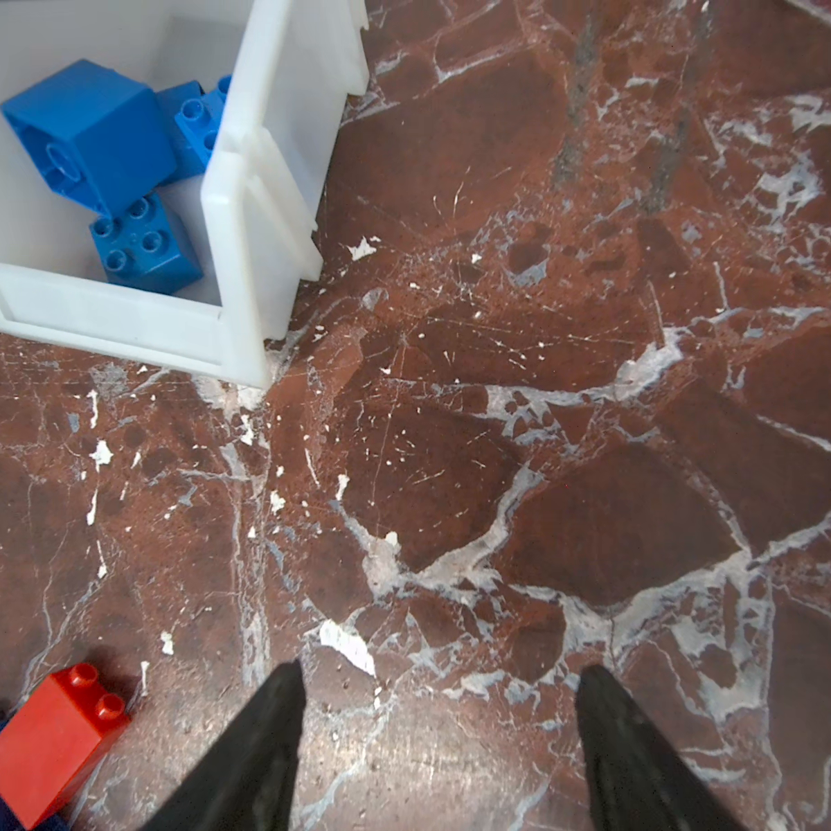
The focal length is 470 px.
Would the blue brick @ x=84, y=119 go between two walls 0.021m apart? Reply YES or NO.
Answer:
NO
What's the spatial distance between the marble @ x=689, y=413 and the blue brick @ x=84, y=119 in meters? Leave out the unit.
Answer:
0.252
